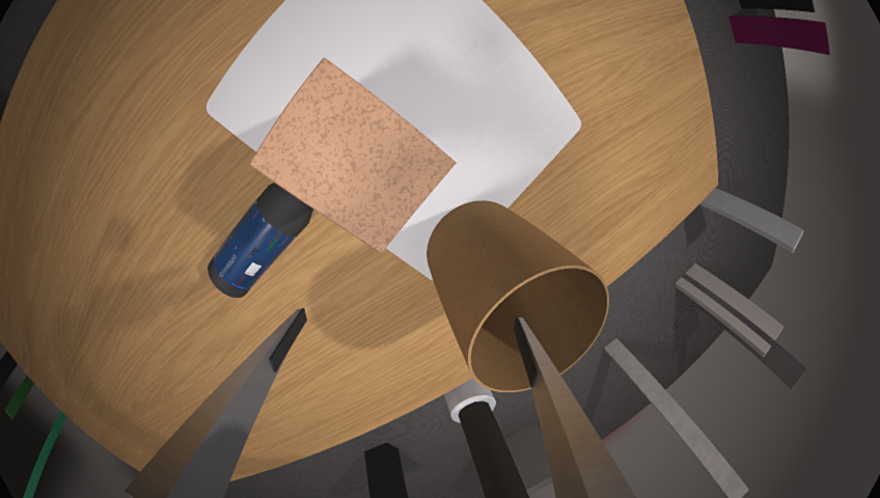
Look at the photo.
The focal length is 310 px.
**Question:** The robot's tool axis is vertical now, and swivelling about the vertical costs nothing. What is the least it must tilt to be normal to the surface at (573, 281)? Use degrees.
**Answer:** 90

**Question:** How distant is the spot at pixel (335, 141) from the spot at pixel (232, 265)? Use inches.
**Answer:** 9

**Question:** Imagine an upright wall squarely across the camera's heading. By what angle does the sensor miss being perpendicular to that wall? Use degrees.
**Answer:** 29

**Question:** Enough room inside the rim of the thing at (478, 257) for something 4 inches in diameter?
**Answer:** Yes.

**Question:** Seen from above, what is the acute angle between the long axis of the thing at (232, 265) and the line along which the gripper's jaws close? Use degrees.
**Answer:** 40

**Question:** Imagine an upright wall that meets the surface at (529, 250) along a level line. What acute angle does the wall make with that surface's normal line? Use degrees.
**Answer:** 90

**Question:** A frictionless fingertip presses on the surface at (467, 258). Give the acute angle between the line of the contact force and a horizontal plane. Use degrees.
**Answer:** 1

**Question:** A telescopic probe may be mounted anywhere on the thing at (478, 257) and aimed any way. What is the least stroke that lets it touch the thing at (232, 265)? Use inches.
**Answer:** 5

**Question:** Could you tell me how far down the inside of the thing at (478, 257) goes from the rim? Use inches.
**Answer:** 7

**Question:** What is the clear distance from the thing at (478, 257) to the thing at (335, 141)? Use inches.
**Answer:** 4

